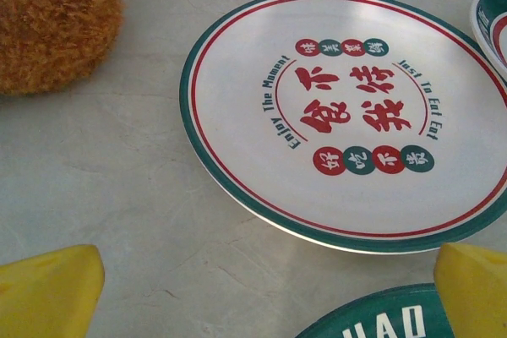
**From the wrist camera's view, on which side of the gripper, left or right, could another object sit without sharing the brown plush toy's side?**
right

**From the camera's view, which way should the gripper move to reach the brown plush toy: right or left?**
left

